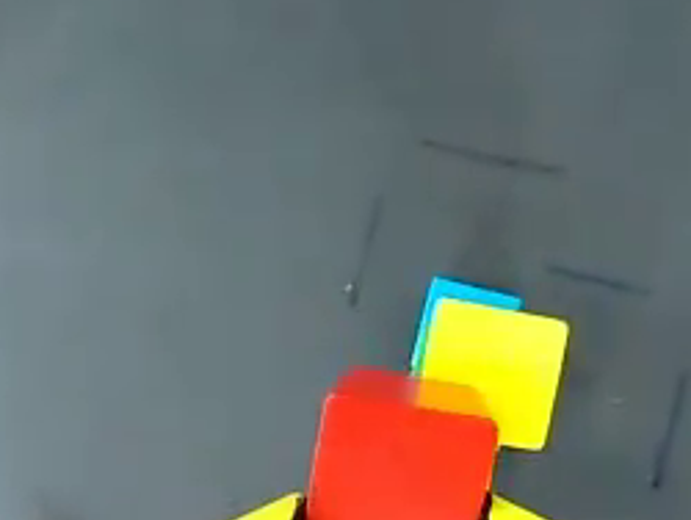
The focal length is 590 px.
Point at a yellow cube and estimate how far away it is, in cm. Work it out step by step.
Pixel: (507, 352)
Endpoints: (425, 359), (557, 388)
Size in pixels = √((557 - 425)² + (388 - 359)²) = 135 px
True size ≈ 3.0 cm
Depth = focal length · true size / size in pixels = 590 · 3.0 / 135 = 13.1 cm
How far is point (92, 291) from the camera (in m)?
0.242
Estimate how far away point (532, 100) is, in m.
0.214
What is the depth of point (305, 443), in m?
0.224
